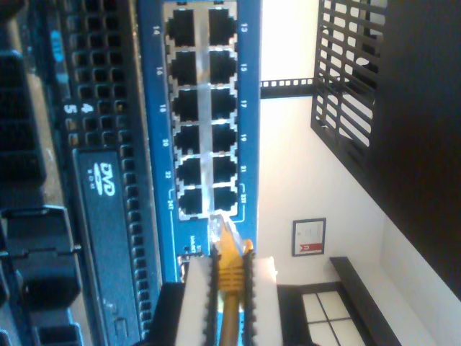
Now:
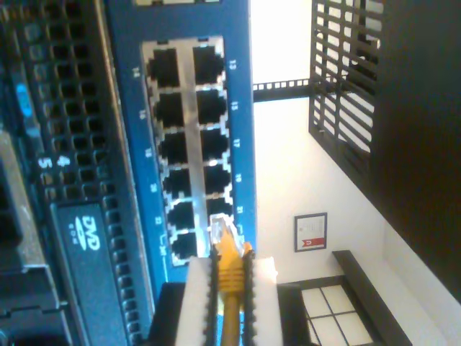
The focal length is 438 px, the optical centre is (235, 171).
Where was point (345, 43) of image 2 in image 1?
[350, 38]
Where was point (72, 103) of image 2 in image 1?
[98, 53]
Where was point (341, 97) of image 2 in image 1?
[344, 91]
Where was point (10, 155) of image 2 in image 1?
[39, 99]
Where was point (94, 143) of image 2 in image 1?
[116, 93]
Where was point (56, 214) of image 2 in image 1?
[77, 159]
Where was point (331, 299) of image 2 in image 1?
[327, 305]
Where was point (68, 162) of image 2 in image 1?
[91, 109]
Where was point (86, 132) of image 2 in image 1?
[109, 82]
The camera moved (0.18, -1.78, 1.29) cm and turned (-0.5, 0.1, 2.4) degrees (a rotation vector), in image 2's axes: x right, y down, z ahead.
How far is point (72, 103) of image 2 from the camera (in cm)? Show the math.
Match in image 1: (98, 53)
Lens distortion: small
With the camera's turn undone = (98, 53) rotated by (0.5, -0.1, -2.4) degrees = (92, 55)
Disparity in y = 55 − 103 = -48 px
Pixels from centre = 55 − 171 = -116 px
Depth = (focal length × move down − pixels from centre × move ahead) / disparity = (438 × (-1.78) − (-116) × 1.29) / (-48) = (-779.64 − (-149.64)) / (-48) = -630 / (-48) = 13.1 cm
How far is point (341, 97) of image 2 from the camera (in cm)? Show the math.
Match in image 1: (344, 91)
Lens distortion: small
With the camera's turn undone = (344, 91) rotated by (0.5, -0.1, -2.4) degrees = (340, 83)
Disparity in y = 83 − 97 = -14 px
Pixels from centre = 83 − 171 = -88 px
Depth = (focal length × move down − pixels from centre × move ahead) / disparity = (438 × (-1.78) − (-88) × 1.29) / (-14) = (-779.64 − (-113.52)) / (-14) = -666.12 / (-14) = 47.6 cm
